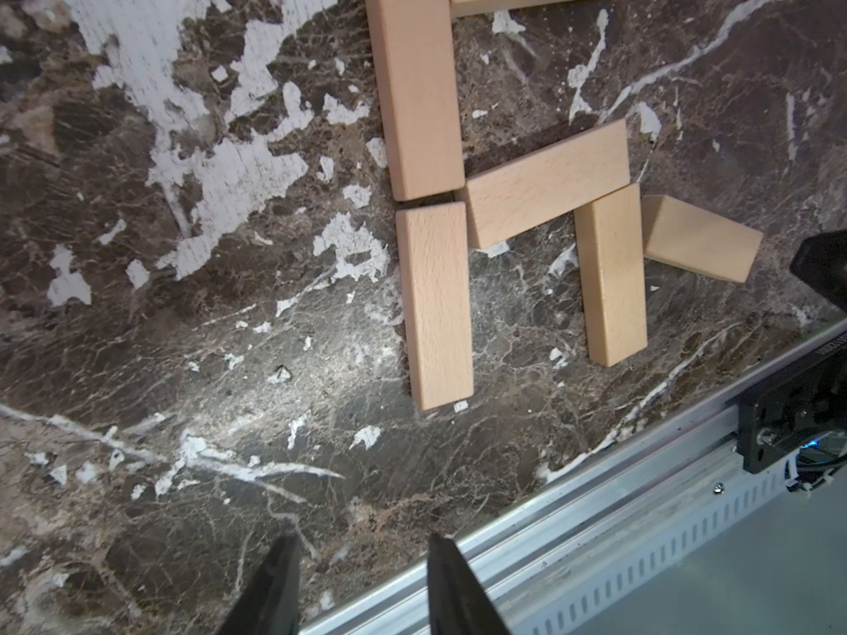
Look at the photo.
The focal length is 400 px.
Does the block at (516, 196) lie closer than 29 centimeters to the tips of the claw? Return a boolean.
True

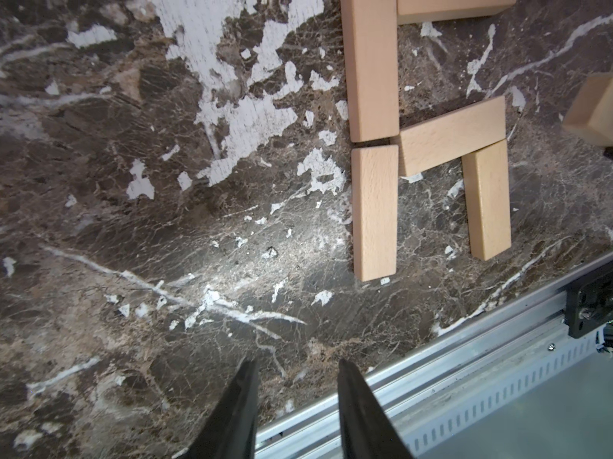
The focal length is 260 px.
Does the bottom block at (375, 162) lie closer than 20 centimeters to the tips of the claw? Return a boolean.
True

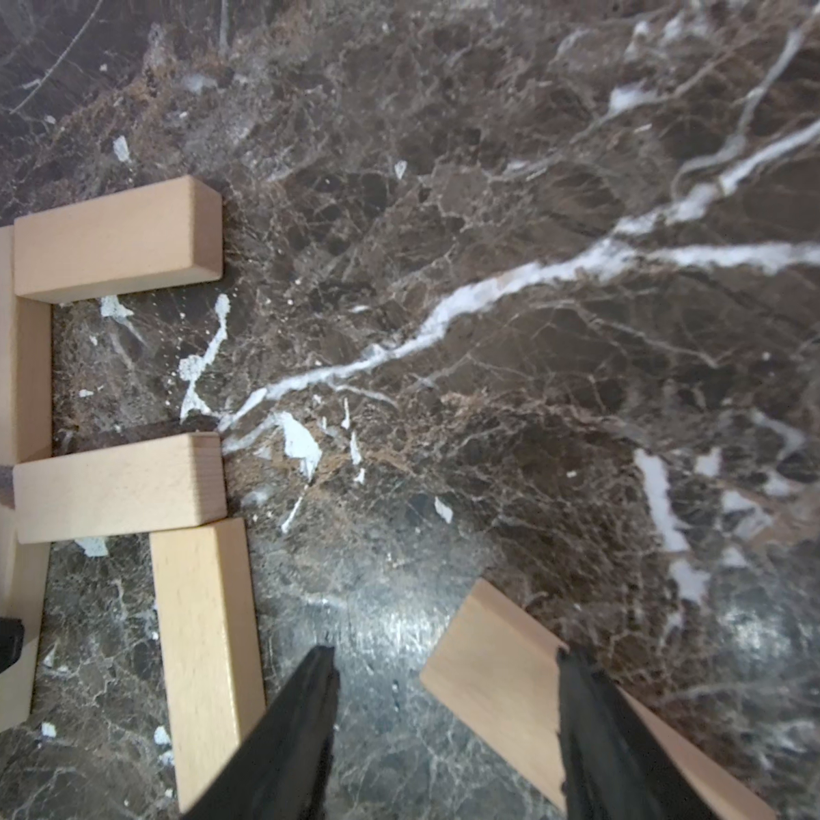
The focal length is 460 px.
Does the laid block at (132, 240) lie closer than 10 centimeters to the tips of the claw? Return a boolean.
False

